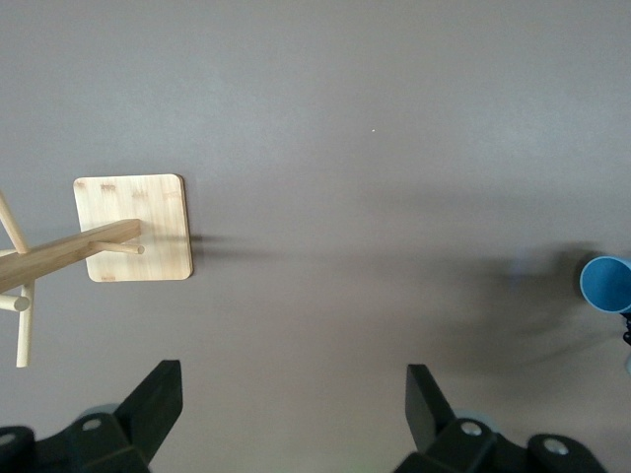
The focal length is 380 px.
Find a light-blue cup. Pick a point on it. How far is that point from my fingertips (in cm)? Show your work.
Where the fingertips would meet: at (294, 385), depth ≈ 16.4 cm
Light-blue cup: at (605, 276), depth ≈ 55.4 cm
Ahead = object depth - fingertip depth = 55.4 - 16.4 = 39.0 cm
Right of the fingertips ≈ 43.1 cm
Down from the fingertips ≈ -1.0 cm
Distance = sqrt(ahead^2 + right^2 + down^2) = sqrt(39.0^2 + 43.1^2 + (-1.0)^2) = 58.1 cm
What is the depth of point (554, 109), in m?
0.535
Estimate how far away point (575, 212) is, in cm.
56.5
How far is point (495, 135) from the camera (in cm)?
54.4
